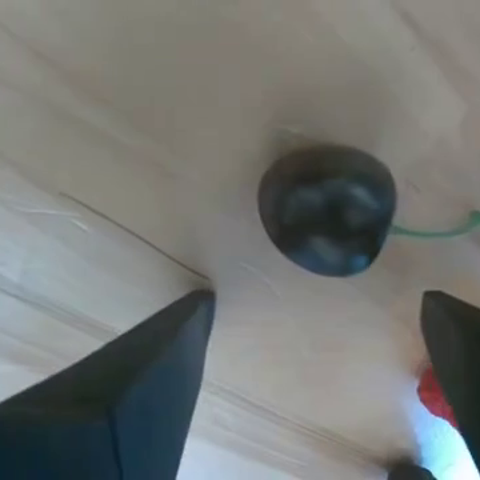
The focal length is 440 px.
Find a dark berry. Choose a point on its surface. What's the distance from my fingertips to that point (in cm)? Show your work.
Where the fingertips would meet: at (322, 314), depth ≈ 10.9 cm
Dark berry: at (326, 211), depth ≈ 8.5 cm
Ahead = object depth - fingertip depth = 8.5 - 10.9 = -2.4 cm
Right of the fingertips ≈ -0.2 cm
Down from the fingertips ≈ -2.4 cm
Total distance = √(ahead² + right² + down²) = √((-2.4)² + (-0.2)² + (-2.4)²) = 3.4 cm
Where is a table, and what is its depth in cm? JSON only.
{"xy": [15, 134], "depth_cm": 8.1}
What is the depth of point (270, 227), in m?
0.091
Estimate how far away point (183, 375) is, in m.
0.085
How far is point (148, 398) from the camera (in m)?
0.070
